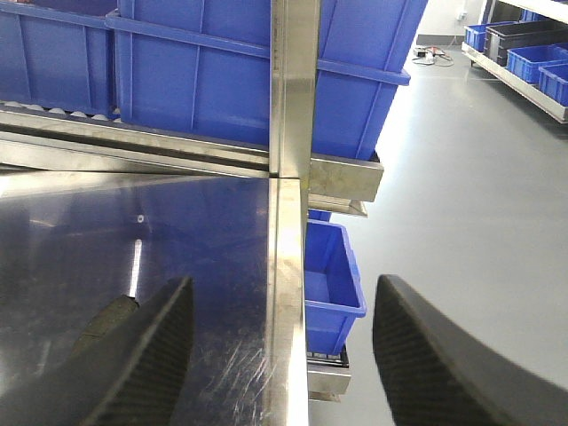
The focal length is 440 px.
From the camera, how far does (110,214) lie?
1.931ft

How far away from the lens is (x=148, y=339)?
0.083 m

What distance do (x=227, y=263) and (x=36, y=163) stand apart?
38.0cm

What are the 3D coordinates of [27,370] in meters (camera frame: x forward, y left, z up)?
(0.378, 0.219, -0.147)

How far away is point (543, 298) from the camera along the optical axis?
1643 millimetres

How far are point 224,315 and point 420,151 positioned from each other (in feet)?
8.260

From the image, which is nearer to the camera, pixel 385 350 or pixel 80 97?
pixel 385 350

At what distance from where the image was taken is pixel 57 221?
57.0 centimetres

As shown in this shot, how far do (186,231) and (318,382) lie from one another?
2.296 ft

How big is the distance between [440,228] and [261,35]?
1608 millimetres

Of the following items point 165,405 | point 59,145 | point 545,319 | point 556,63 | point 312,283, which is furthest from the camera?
point 556,63

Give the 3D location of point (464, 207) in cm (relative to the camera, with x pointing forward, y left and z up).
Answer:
(219.7, -90.6, -4.3)

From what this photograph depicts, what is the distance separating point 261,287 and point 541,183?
2432 mm

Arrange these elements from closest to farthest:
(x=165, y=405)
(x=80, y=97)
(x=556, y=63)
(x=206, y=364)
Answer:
(x=165, y=405) < (x=206, y=364) < (x=80, y=97) < (x=556, y=63)

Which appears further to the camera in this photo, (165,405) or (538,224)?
(538,224)

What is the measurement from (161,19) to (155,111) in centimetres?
14.7

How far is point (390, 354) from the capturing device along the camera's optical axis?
0.348ft

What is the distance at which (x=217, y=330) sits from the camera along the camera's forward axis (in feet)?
1.392

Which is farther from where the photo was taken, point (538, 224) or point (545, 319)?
point (538, 224)

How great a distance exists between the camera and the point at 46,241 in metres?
0.532

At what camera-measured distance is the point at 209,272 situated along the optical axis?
49.6cm

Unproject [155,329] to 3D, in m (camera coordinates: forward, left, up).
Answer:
(0.087, 0.025, -0.026)

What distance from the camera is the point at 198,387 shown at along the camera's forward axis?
0.373 metres
